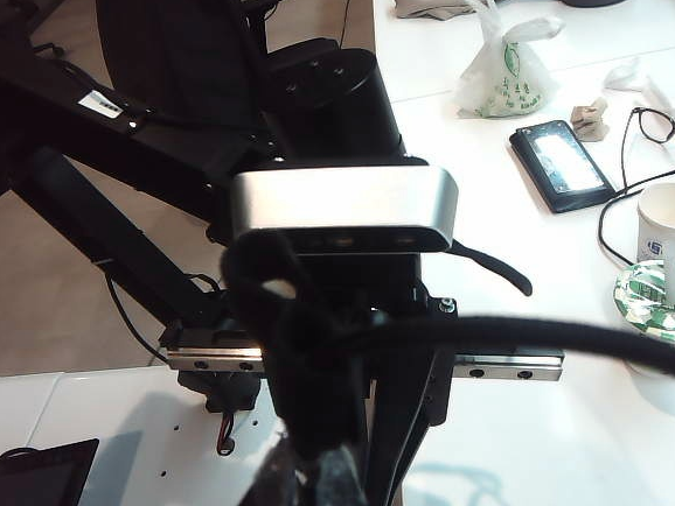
How far would I have to move to get from the point at 444,125 to the point at 569,492 in a straight line?
a: 606 mm
b: 129 mm
c: 280 mm
d: 60 mm
-> a
am i right that the point at 81,40 is further from camera than the point at 444,125
a: Yes
b: No
-> a
camera to the point at 569,492 distance pls
a: 267 mm
b: 802 mm
c: 1389 mm
d: 463 mm
-> d
